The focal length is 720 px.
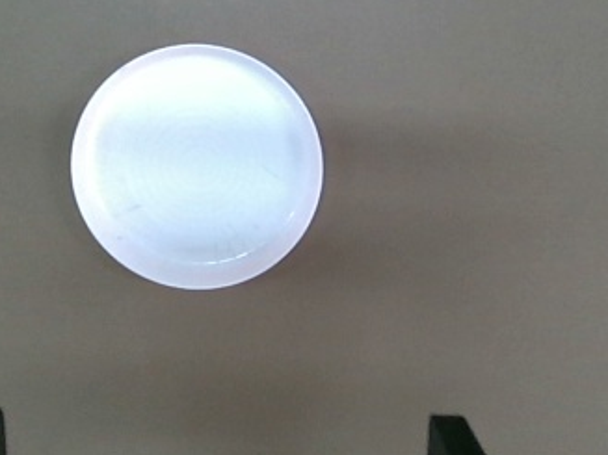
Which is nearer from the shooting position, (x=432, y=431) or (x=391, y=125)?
(x=432, y=431)

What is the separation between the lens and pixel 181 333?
58.0 cm

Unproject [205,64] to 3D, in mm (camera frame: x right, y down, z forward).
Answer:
(-72, -120, 517)

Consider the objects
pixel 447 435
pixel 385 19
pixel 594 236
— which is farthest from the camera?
pixel 594 236

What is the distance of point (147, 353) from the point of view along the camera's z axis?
58.4 cm

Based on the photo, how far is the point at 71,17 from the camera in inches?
19.87

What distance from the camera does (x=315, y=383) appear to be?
599 millimetres

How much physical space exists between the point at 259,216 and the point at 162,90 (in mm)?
121

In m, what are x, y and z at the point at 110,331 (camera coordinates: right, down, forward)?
(-0.155, 0.083, 0.576)

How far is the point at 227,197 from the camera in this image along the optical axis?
549 millimetres

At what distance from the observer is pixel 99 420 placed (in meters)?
0.598

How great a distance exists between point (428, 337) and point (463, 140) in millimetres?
162

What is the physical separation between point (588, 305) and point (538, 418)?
10.6 centimetres

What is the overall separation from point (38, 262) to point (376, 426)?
1.001 feet

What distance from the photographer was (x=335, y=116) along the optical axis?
0.538 meters

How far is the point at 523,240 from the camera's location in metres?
0.574

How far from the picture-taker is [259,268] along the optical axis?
1.810 ft

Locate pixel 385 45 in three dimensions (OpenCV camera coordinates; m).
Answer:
(0.060, -0.134, 0.525)

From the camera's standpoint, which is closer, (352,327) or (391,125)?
(391,125)

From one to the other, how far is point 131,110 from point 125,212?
79 mm

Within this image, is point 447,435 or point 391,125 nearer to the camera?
point 447,435

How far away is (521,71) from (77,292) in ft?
1.250

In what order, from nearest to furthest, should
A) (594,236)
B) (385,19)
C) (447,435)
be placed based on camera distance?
1. (447,435)
2. (385,19)
3. (594,236)
